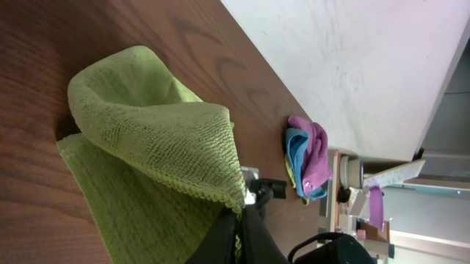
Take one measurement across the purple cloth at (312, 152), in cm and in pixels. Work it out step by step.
Real size ≈ 21.2 cm
Opposite edges: (305, 119), (320, 186)
Apparent size = √((320 - 305)² + (186 - 119)²) = 69 px
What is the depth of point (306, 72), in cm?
62.8
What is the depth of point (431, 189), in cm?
234.1
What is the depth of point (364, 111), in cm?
80.7
